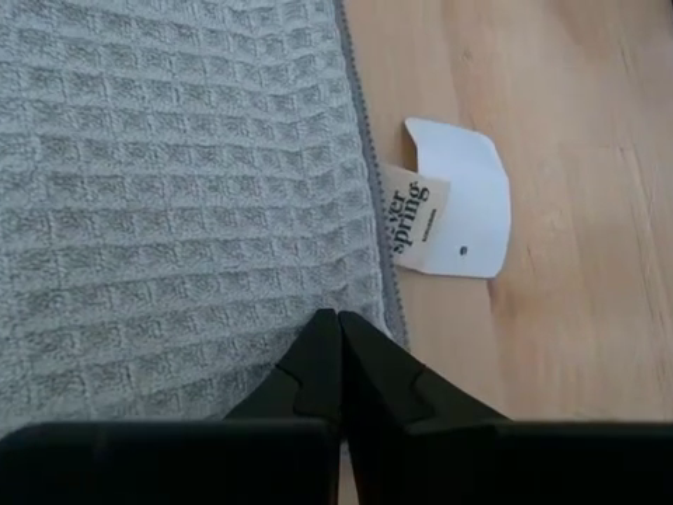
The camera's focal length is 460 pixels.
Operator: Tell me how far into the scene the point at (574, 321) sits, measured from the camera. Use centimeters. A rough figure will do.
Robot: 15 cm from the camera.
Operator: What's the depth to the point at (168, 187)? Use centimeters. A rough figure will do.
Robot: 10 cm.
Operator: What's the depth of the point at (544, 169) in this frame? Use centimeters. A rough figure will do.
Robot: 15 cm or so.
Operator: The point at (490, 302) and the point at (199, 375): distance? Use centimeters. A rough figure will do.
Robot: Around 8 cm.
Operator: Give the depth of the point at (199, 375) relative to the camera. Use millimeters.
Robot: Maybe 94 mm.
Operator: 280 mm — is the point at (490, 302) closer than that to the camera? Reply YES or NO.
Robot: YES.
